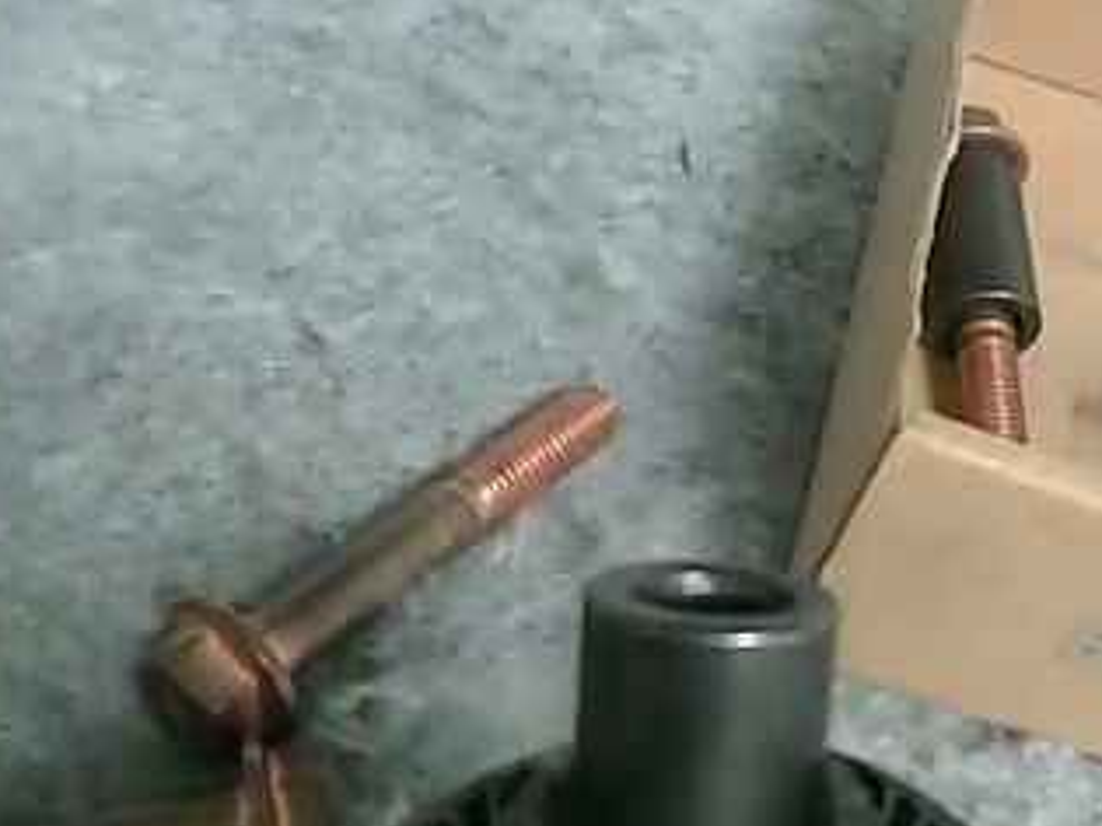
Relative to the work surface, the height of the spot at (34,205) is 0.0 cm.
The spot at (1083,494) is 5.1 cm above the work surface.
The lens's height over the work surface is 17.9 cm.
